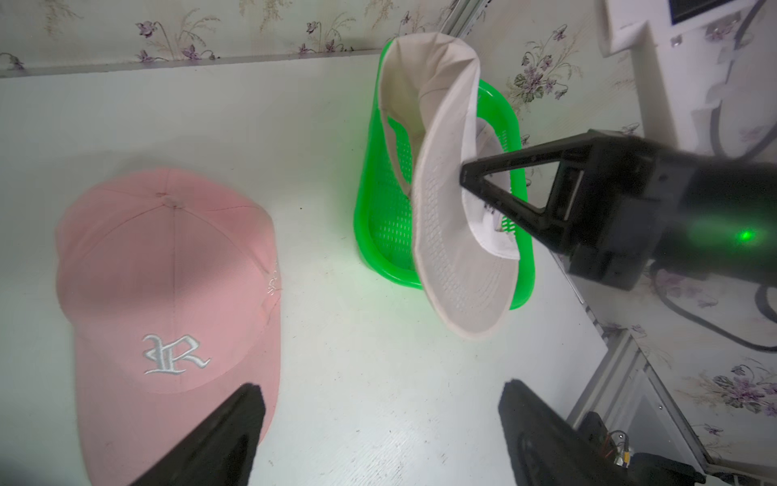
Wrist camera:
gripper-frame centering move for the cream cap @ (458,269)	Right 0.06 m and down 0.02 m
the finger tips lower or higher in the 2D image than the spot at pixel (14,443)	Higher
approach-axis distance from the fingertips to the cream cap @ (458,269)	0.11 m
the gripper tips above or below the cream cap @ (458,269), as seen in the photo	Below
